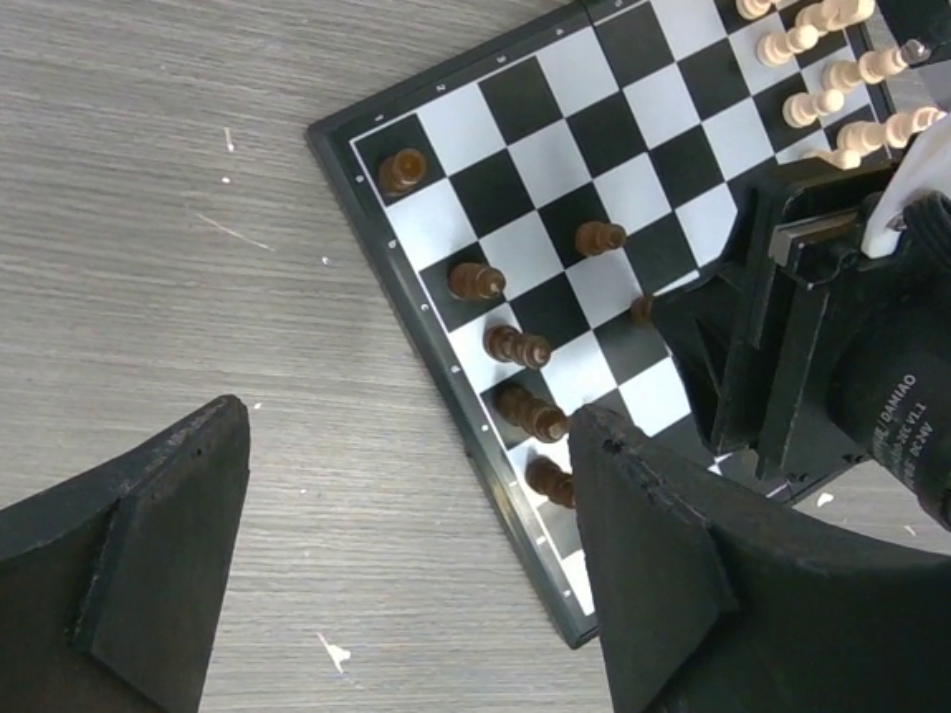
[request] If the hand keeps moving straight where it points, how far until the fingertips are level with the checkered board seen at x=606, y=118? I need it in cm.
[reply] 20.8 cm
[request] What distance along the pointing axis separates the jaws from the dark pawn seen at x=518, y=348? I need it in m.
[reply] 0.102 m
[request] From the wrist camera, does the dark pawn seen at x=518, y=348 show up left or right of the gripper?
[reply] right
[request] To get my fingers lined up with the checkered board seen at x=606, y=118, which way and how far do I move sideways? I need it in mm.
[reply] 91 mm right
